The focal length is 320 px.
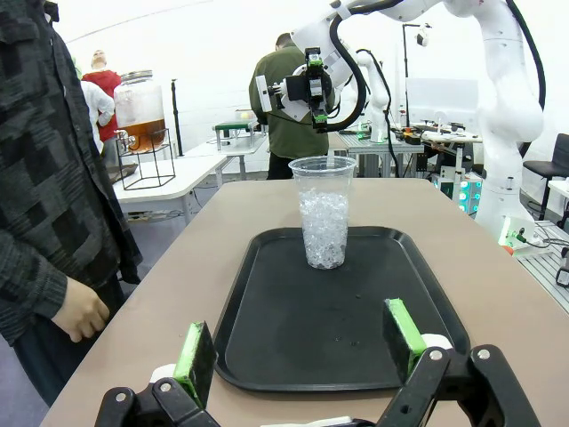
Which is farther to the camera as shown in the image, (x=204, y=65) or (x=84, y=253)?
(x=204, y=65)

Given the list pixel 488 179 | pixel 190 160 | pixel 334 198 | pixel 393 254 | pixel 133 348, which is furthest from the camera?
pixel 190 160

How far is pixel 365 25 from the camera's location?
9.411 feet

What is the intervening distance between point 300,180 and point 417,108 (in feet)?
7.828

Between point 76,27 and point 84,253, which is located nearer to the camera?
point 84,253

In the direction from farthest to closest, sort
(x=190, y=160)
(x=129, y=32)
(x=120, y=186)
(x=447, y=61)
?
(x=129, y=32) → (x=447, y=61) → (x=190, y=160) → (x=120, y=186)

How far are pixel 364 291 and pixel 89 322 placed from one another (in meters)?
0.384

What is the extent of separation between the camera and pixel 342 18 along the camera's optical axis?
0.634 meters

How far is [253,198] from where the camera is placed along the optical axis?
76.1cm

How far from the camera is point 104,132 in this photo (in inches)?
97.46

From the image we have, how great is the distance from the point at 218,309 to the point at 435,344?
0.323 metres

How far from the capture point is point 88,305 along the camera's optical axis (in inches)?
14.72

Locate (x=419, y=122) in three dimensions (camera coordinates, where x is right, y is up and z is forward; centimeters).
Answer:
(111.6, 80.1, 244.8)

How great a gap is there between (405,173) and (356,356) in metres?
2.491

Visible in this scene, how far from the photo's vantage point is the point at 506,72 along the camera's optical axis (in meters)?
0.568

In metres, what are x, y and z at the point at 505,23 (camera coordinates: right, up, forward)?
(0.521, 0.461, 0.529)

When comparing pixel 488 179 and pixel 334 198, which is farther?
pixel 488 179

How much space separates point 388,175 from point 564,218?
1.558 meters

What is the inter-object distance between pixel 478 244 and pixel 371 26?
3.182 metres

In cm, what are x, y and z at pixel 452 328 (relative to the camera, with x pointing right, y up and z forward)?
(18.3, -12.1, 30.7)

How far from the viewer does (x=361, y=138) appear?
7.970 feet

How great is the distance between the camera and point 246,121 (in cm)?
247.1

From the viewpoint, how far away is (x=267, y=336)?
0.334 m
